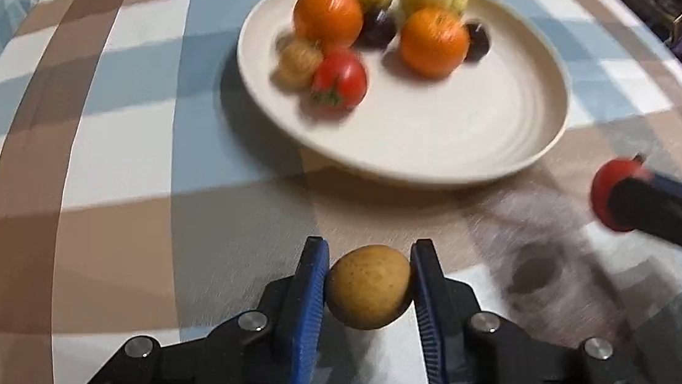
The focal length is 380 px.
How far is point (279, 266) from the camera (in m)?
0.15
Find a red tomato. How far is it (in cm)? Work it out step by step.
Location: (339, 85)
Opposite edges: (315, 71), (367, 88)
Size in pixels = sqrt((367 - 315)^2 + (88 - 71)^2) = 55 px
True size ≈ 2.7 cm
Depth = focal length * true size / size in pixels = 380 * 2.7 / 55 = 18.7 cm
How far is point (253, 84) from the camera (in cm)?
17.4
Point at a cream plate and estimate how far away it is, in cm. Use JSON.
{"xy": [483, 124], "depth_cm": 21.1}
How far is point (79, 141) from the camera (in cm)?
17.1
